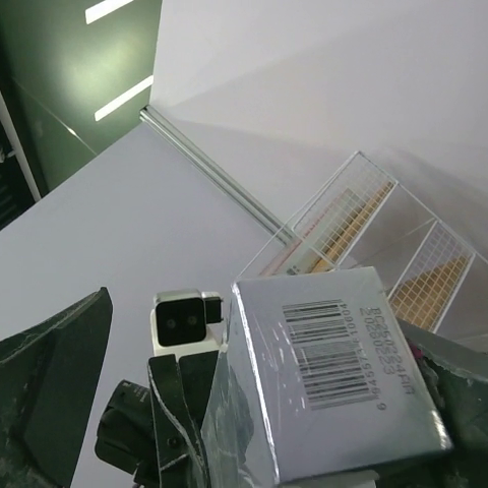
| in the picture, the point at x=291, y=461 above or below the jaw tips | below |
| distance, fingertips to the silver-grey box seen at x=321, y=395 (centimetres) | 7.3 |
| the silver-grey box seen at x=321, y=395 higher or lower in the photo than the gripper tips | lower |
